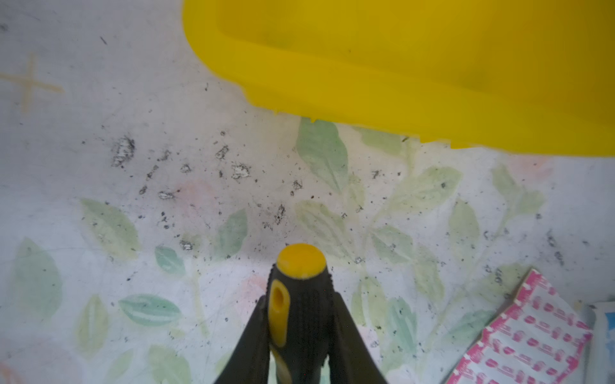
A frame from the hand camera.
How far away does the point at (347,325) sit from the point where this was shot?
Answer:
6.7 centimetres.
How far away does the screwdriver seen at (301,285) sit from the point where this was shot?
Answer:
6.6 centimetres.
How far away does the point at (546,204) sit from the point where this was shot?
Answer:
16.6 centimetres.
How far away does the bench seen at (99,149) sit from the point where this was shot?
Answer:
12.8 centimetres.
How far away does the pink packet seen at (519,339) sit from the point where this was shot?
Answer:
16.7 centimetres.
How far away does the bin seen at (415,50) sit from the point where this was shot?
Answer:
14.4 centimetres.
